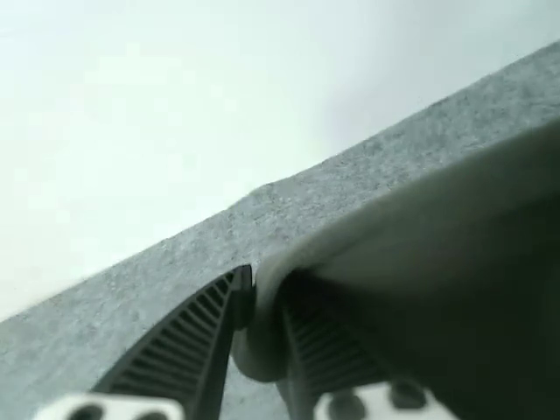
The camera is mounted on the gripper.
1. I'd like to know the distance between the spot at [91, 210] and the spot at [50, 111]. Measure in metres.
About 0.087 m.
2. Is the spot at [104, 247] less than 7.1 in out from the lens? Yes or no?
no
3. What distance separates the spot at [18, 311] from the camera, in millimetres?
The spot at [18, 311] sits about 386 mm away.
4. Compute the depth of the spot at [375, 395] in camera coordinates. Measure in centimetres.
About 7.6 cm.
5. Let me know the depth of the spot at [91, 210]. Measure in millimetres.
Approximately 284 mm.
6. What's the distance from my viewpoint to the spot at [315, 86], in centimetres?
Estimated at 22.6 cm.
